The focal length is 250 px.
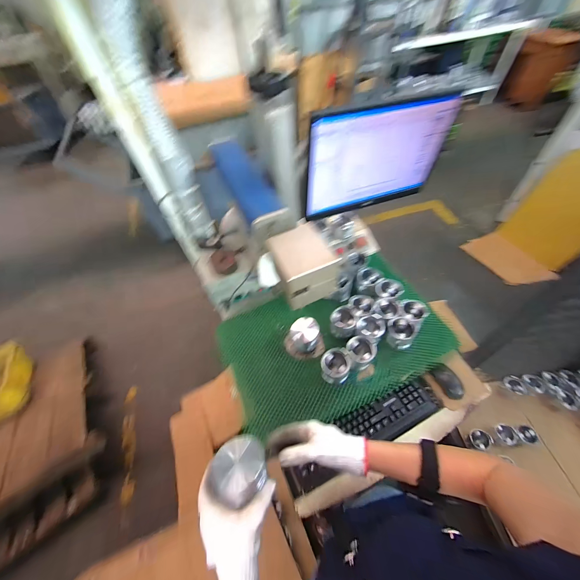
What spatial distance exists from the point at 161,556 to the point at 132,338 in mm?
1365

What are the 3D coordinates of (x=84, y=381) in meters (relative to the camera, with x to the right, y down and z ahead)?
(-1.131, 0.502, 1.393)

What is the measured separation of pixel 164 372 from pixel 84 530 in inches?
36.52

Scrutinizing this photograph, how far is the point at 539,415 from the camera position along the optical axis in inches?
45.09

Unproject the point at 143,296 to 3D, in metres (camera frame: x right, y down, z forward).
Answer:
(-1.164, 0.048, 2.021)

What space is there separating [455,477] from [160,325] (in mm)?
2096

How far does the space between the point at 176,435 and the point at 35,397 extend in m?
0.782

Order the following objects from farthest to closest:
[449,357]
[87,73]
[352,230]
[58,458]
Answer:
[58,458] > [352,230] > [449,357] > [87,73]

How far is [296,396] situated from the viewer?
2.359 feet

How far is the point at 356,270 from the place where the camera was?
913mm

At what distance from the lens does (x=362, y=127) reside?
2.134 ft

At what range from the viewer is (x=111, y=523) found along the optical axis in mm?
1186

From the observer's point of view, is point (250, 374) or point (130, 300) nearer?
point (250, 374)

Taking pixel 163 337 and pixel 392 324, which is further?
pixel 163 337

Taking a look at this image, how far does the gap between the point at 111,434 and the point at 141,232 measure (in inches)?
57.25

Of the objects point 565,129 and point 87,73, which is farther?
point 565,129

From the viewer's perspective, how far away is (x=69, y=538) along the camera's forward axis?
3.696 ft

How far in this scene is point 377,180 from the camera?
2.679 feet

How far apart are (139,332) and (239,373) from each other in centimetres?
156.6

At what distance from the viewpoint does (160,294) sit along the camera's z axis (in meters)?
2.061

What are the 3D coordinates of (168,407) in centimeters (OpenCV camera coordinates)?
(-90.5, 87.9, 189.3)

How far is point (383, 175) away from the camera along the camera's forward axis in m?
0.808

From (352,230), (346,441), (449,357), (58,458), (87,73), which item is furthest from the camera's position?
(58,458)
